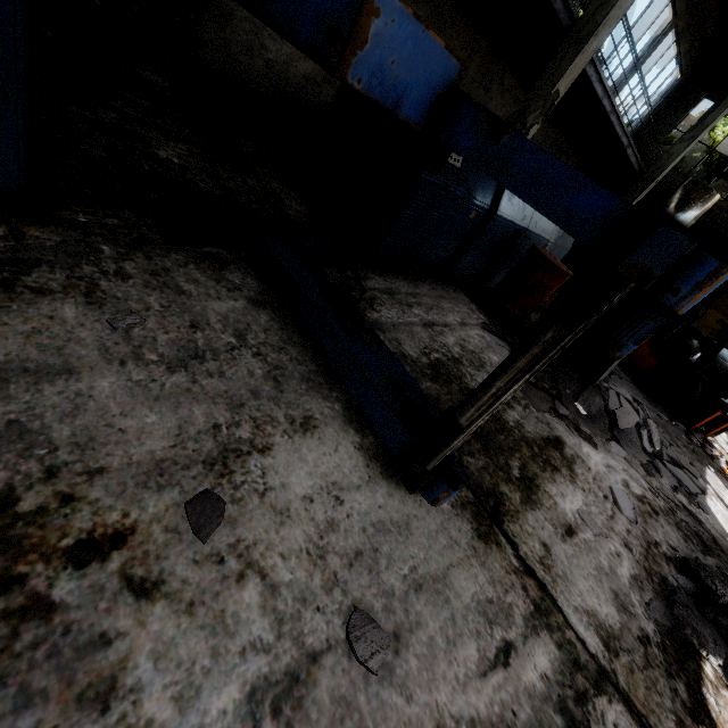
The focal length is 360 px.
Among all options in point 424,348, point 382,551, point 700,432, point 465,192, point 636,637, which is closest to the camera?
point 382,551

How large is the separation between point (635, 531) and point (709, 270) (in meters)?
2.92

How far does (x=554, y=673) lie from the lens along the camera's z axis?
176cm

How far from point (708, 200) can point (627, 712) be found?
2.37 metres

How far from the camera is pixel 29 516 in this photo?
3.82 ft

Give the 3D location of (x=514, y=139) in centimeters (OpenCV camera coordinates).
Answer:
(60, -89, 144)

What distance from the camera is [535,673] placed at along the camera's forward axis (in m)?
1.71

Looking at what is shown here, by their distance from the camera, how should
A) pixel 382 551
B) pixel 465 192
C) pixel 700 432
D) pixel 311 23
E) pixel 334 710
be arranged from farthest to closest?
pixel 700 432 → pixel 465 192 → pixel 382 551 → pixel 311 23 → pixel 334 710

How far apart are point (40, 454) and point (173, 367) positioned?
641 mm

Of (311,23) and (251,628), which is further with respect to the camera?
(311,23)

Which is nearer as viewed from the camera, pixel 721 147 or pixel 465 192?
pixel 465 192

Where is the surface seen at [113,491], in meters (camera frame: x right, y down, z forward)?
(-0.92, 0.47, 1.33)

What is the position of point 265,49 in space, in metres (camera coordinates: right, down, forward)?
(-1.83, -5.84, 6.75)

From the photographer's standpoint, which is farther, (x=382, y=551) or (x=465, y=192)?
(x=465, y=192)

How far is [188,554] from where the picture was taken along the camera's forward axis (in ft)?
4.32

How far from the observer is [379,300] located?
3.58 m

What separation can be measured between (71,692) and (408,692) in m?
1.10

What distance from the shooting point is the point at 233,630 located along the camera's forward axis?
124 cm

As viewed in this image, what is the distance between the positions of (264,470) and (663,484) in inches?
185

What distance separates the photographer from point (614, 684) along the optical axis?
6.25 ft

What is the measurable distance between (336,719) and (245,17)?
8958 mm

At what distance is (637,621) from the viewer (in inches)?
91.8

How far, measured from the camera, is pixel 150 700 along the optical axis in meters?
1.03
